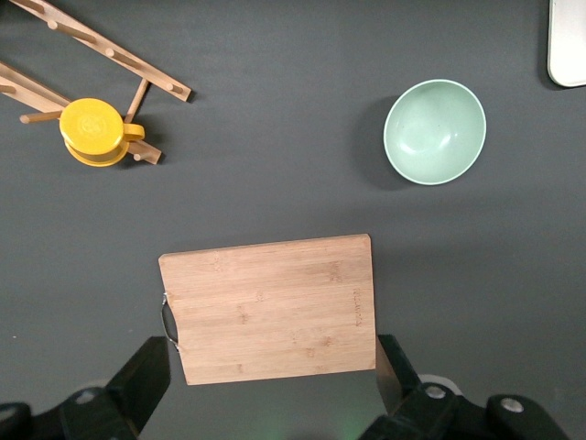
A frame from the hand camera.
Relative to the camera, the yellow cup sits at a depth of 414 millimetres.
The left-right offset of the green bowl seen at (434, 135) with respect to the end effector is 208 millimetres to the right.
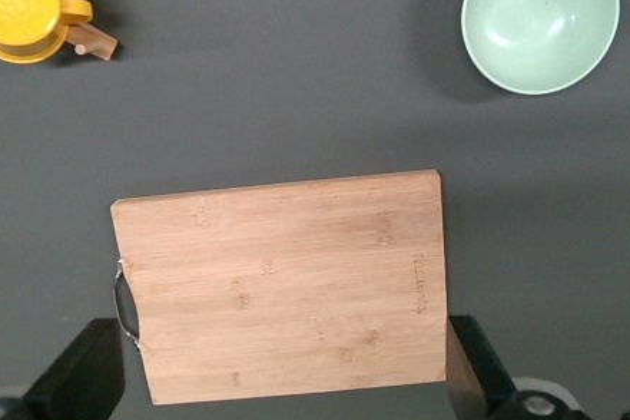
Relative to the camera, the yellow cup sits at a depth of 420 millimetres.
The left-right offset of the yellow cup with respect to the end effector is 220 millimetres to the left.
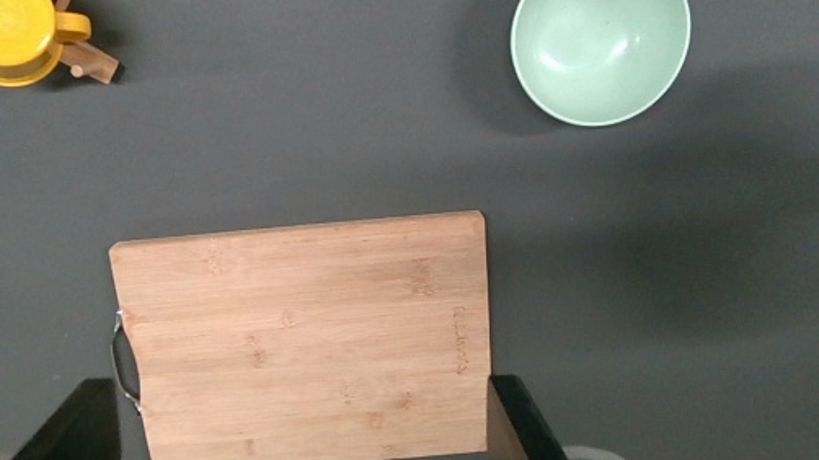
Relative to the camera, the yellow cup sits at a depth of 420 millimetres.
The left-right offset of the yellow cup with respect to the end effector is 216 millimetres to the left.
